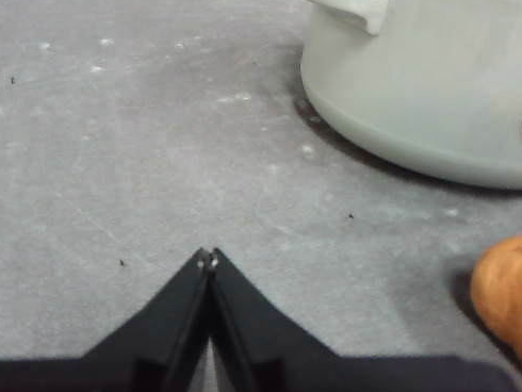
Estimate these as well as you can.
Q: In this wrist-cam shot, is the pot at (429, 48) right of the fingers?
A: Yep
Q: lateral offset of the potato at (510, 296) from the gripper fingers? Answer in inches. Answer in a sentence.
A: The lateral move that lines the hand up with the potato at (510, 296) is 5.4in right.
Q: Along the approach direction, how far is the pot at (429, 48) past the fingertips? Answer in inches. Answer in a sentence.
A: The fingertips would draw even with the pot at (429, 48) after a forward move of 6.7in.
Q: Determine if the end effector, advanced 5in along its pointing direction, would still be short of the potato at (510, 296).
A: Nope
